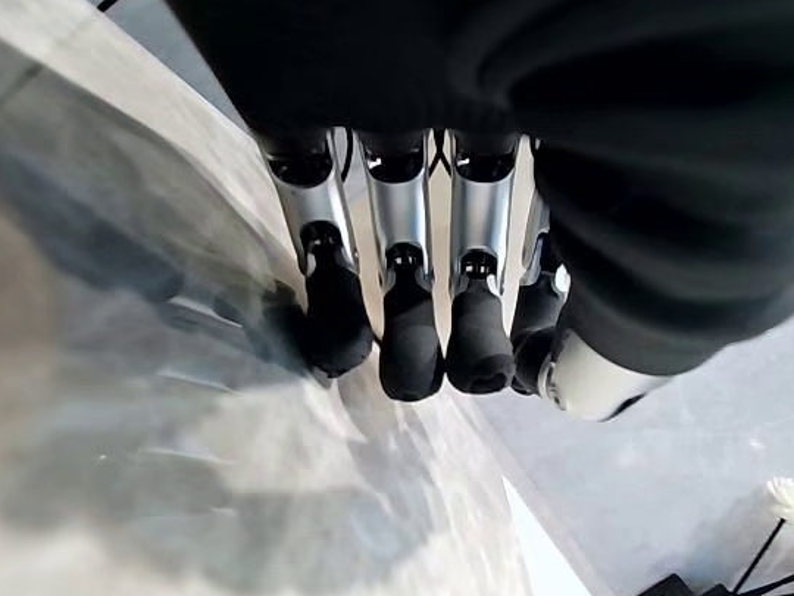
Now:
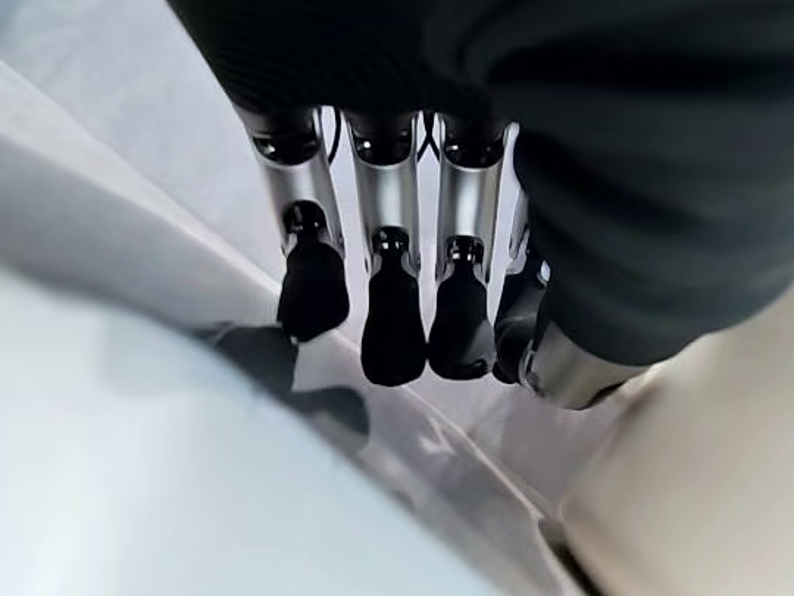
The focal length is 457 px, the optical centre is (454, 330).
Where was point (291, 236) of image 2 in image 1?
moved
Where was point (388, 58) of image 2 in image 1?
on the gripper
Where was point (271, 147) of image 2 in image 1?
on the gripper
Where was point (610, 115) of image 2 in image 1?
on the gripper
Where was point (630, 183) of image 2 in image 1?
on the gripper
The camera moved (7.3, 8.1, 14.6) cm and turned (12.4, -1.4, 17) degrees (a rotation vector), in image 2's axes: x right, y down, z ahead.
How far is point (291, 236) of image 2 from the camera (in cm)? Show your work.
Same point in image 1: it moved, so can't triangulate
Estimated depth ~ 13.3 cm
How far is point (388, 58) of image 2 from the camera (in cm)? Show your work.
Same point in image 1: it moves with the camera, so can't triangulate
Estimated depth ~ 6.1 cm
